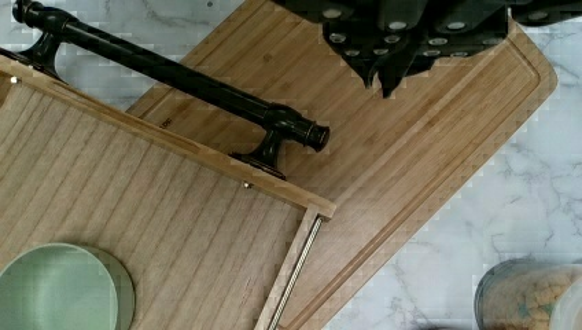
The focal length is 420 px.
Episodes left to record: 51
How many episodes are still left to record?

There are 51 episodes left to record.

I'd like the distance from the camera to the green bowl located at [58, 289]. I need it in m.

0.399

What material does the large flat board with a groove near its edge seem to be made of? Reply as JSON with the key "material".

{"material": "wood"}

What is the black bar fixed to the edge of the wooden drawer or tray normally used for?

Pulling or carrying it by hand

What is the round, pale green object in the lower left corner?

A bowl

